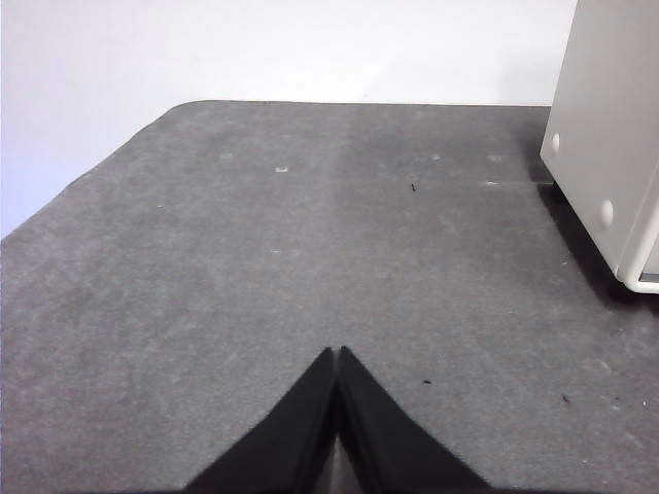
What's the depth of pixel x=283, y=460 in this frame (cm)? 7.3cm
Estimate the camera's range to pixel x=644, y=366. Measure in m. 0.271m
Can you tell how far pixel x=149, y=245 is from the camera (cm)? 38.2cm
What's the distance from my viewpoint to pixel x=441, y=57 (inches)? 25.8in
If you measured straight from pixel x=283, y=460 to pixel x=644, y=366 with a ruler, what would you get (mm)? 274mm
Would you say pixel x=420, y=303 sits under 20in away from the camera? Yep
